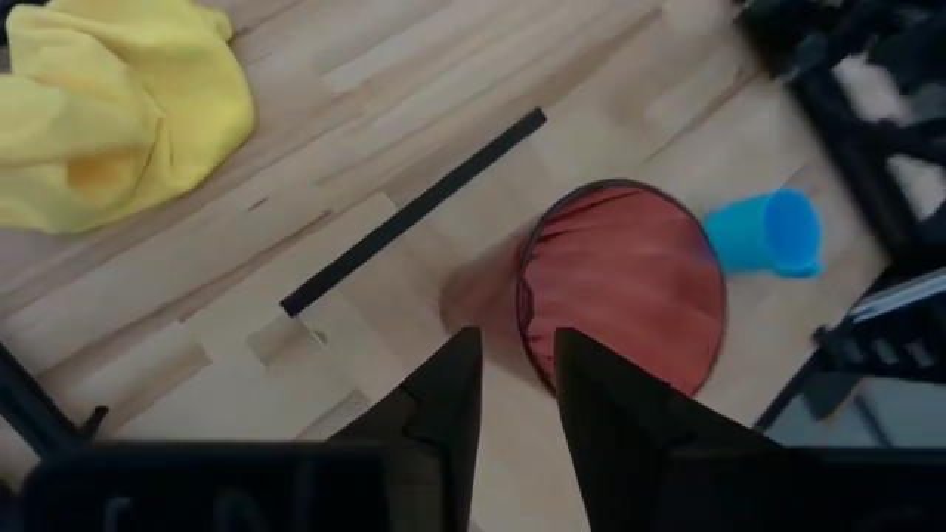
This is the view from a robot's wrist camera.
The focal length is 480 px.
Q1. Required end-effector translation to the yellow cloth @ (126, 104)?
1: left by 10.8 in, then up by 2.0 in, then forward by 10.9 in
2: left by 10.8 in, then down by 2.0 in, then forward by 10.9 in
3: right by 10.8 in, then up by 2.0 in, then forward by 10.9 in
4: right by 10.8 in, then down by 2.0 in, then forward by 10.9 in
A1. 1: left by 10.8 in, then up by 2.0 in, then forward by 10.9 in

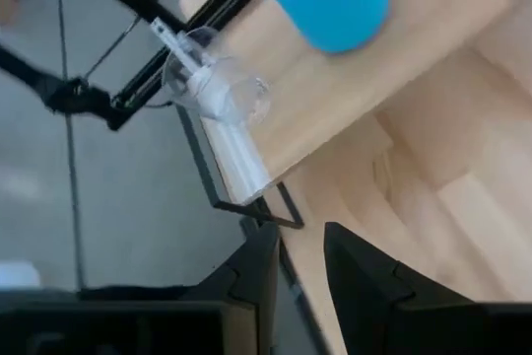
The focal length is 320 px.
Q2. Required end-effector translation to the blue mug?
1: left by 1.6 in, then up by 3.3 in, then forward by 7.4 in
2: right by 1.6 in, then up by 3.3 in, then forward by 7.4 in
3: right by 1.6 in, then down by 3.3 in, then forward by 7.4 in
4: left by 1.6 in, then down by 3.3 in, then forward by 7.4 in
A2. 2: right by 1.6 in, then up by 3.3 in, then forward by 7.4 in

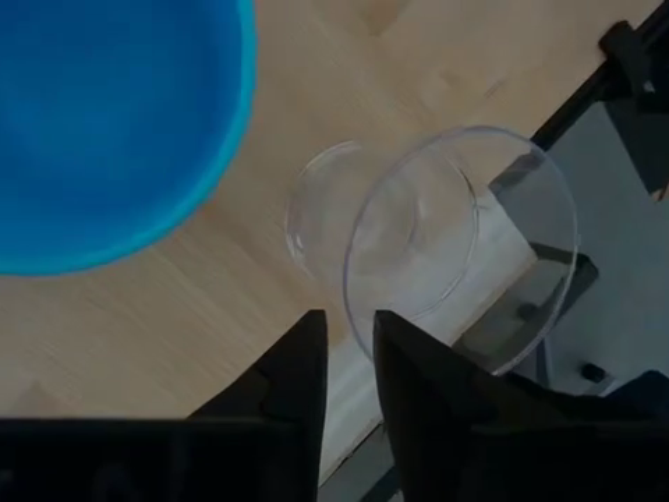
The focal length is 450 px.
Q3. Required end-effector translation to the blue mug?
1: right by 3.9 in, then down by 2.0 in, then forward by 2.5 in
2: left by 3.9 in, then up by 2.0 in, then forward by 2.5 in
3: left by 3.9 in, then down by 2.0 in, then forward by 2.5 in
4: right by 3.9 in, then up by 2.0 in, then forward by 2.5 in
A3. 2: left by 3.9 in, then up by 2.0 in, then forward by 2.5 in

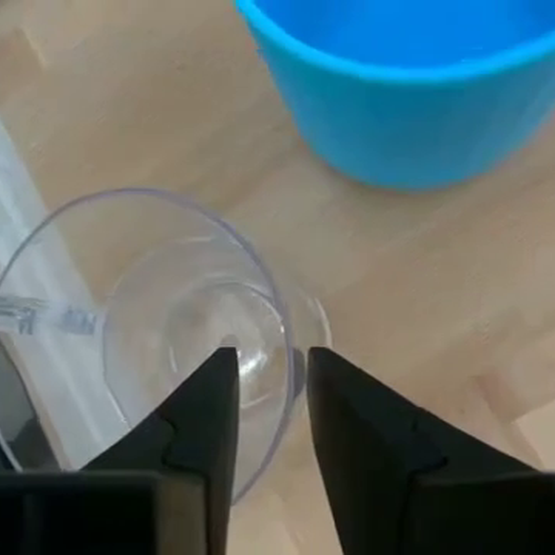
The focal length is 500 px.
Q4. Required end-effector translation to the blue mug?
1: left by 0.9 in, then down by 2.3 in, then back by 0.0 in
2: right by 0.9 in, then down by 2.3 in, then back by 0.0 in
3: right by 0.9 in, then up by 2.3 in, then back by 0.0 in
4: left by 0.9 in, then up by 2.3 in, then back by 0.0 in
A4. 3: right by 0.9 in, then up by 2.3 in, then back by 0.0 in

